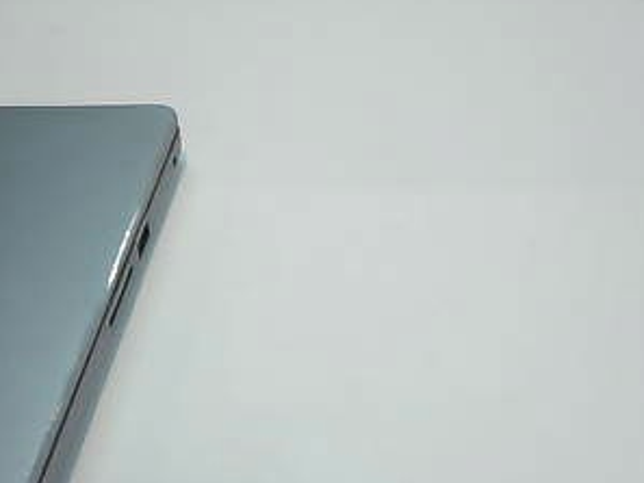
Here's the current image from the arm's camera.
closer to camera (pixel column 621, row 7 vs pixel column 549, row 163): Pixel column 549, row 163
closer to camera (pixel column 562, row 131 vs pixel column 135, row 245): Pixel column 135, row 245
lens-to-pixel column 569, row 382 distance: 27cm
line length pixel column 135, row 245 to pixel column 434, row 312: 9cm
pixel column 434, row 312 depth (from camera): 30cm
